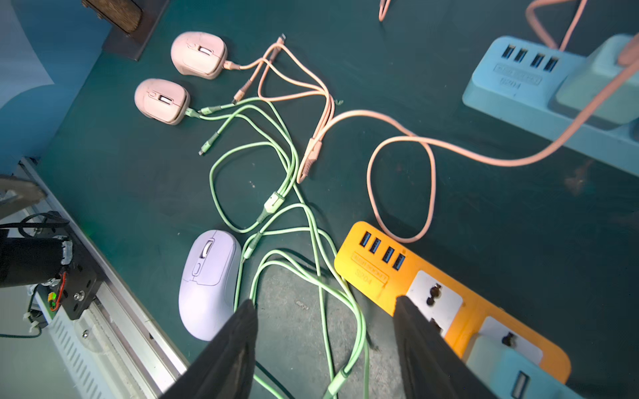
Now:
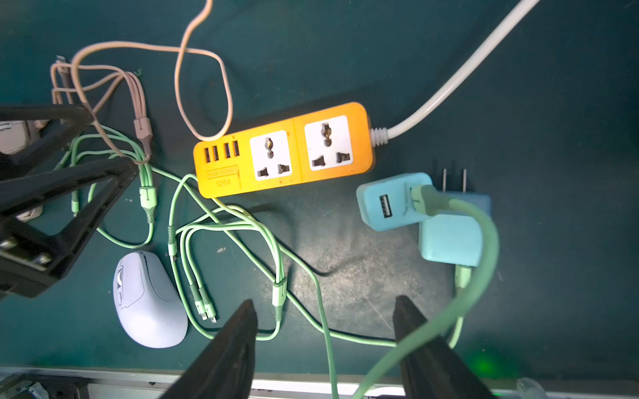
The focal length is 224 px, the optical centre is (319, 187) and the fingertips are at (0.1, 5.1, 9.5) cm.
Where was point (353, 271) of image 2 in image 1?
out of view
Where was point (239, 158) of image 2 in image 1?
[395, 273]
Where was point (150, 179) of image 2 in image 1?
[287, 191]
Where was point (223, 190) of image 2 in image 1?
[358, 282]
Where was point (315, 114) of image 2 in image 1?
[505, 315]
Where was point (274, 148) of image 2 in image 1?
[438, 301]
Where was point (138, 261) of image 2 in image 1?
[229, 249]
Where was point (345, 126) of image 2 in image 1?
[537, 357]
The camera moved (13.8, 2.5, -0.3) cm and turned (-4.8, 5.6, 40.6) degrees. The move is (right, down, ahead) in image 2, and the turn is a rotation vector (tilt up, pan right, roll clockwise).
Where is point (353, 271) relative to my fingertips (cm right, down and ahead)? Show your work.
In image 1: out of view, so can't triangulate
Depth ~ 20.4 cm
Right of the camera ~ 3.1 cm
Down from the camera ~ 7.1 cm
From the fingertips = (right, down, depth) - fingertips = (3.1, 7.1, 20.4) - (0.1, 5.1, 9.5) = (3.0, 2.0, 10.9) cm
Is that point where the fingertips would close? no
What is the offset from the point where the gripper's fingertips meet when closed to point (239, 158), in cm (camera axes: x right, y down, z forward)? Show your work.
In image 1: (395, 273)
Lens distortion: small
Without the rotation = (395, 273) rotated by (4.8, -5.6, -40.6) degrees = (401, 192)
Shift in x = 401 - 239 = 162 px
Pixels from centre = 401 - 319 = 82 px
Depth = (focal length * move right - pixels from centre * move ahead) / shift = (224 * 13.8 - 82 * (-0.3)) / 162 = (3091.2 - (-24.6)) / 162 = 3115.8 / 162 = 19.2 cm
Right of the camera ~ -6.9 cm
Down from the camera ~ -2.3 cm
From the fingertips = (right, down, depth) - fingertips = (-6.9, -2.3, 19.2) - (0.1, 5.1, 9.5) = (-7.0, -7.4, 9.7) cm
Is that point where the fingertips would close? no
